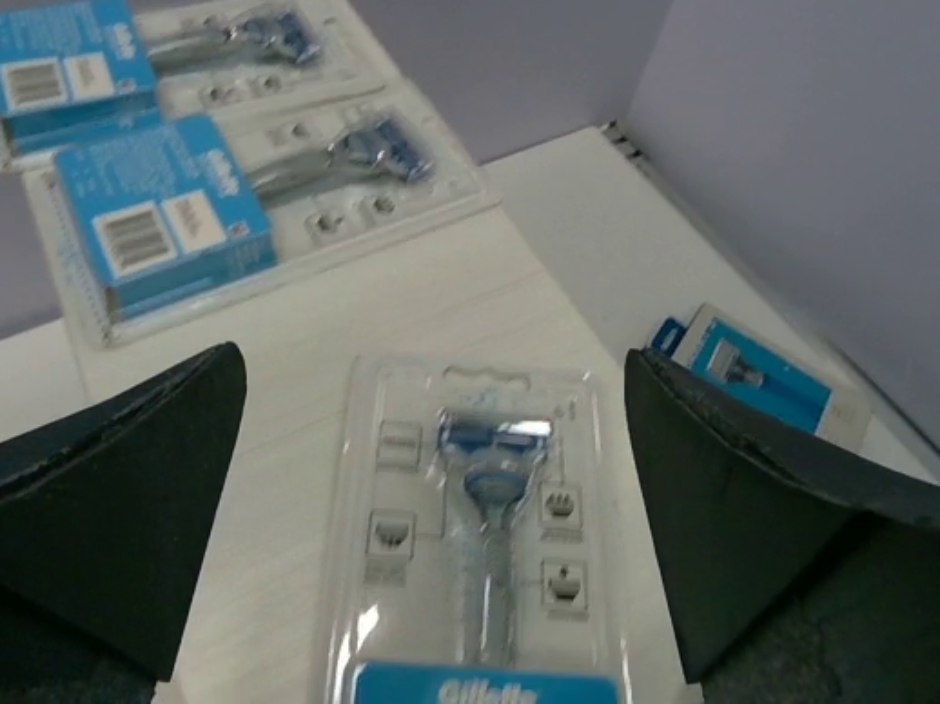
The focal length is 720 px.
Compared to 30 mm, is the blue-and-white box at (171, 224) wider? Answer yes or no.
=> Yes.
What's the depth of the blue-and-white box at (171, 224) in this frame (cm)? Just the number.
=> 28.9
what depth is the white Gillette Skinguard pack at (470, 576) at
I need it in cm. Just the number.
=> 24.3
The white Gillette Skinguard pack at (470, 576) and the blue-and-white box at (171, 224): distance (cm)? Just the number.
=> 17.9
